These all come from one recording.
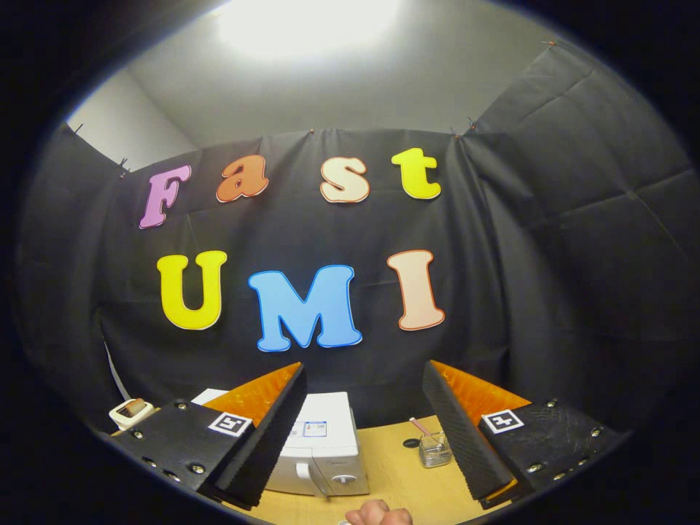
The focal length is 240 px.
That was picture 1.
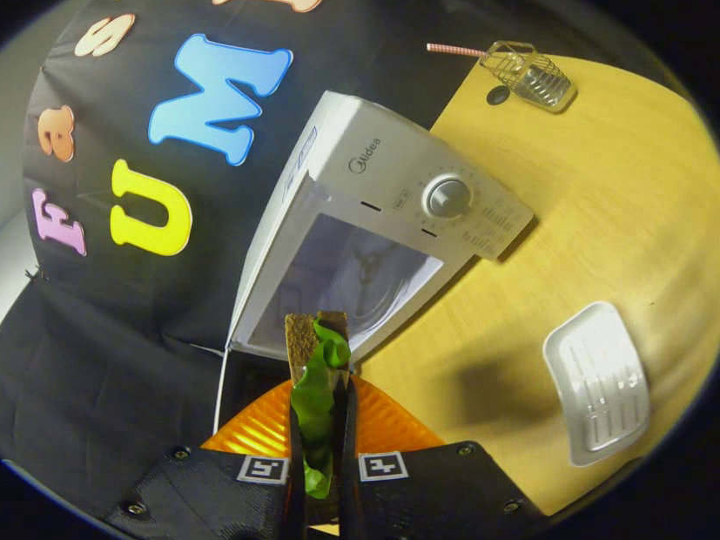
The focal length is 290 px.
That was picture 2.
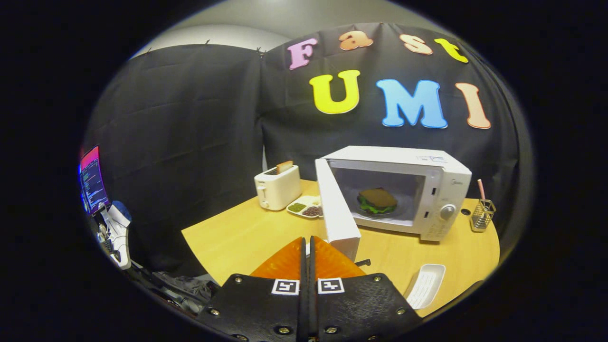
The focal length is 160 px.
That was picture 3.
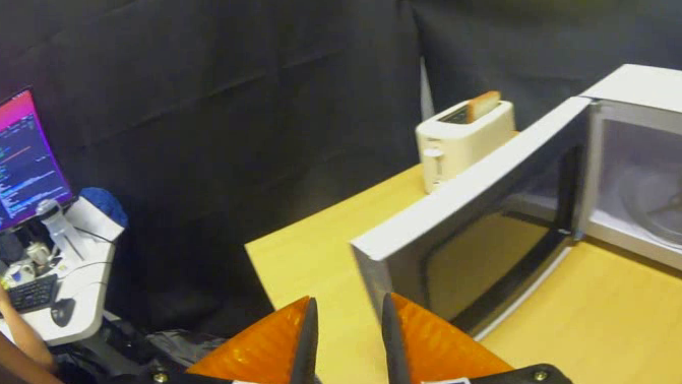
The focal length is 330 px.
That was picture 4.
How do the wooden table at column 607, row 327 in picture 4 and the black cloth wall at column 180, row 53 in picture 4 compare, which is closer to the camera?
The nearer one is the wooden table.
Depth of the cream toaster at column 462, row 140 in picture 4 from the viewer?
Depth: 21.3 inches.
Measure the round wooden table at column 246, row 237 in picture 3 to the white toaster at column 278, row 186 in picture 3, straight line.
They're about 10.3 inches apart.
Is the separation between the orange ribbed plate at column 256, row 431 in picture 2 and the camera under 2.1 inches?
no
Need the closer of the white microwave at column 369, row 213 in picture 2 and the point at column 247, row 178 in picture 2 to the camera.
The white microwave at column 369, row 213 in picture 2.
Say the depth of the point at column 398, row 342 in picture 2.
The camera is 17.6 inches from the point at column 398, row 342 in picture 2.
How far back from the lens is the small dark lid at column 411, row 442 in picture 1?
Roughly 19.6 inches from the viewpoint.
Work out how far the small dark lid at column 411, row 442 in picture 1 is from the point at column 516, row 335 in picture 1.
20.4 inches or so.
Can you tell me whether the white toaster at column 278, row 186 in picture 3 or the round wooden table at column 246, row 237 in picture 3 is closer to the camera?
The round wooden table, I think.
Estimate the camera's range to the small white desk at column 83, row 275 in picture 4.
Maybe 23.5 inches.
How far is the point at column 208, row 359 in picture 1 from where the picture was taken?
It's about 25.7 inches away.
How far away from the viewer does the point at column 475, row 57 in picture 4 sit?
Maybe 35.8 inches.
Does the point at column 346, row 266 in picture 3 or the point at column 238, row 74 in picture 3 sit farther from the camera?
The point at column 238, row 74 in picture 3 is more distant.
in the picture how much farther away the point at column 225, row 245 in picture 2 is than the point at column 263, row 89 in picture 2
My estimate is 11.1 inches.
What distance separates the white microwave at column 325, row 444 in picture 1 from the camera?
About 11.4 inches from the camera.
